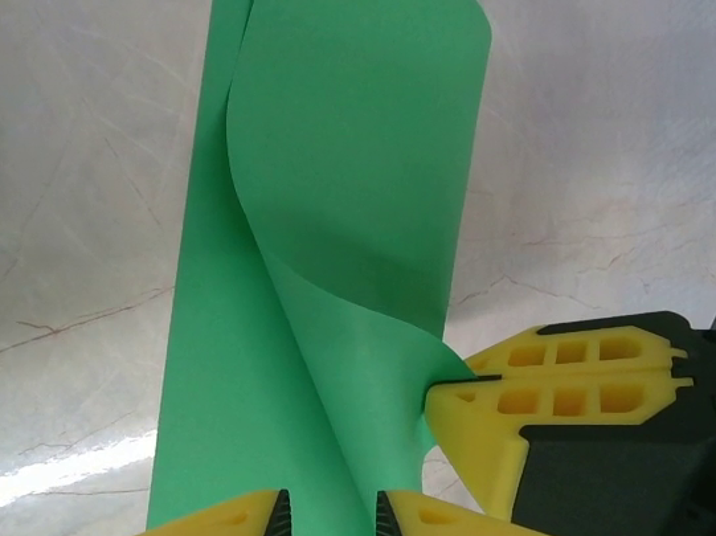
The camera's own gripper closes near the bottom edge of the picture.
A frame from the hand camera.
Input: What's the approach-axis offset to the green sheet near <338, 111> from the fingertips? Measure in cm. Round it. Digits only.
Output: 9
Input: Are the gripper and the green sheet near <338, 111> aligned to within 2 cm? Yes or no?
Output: no
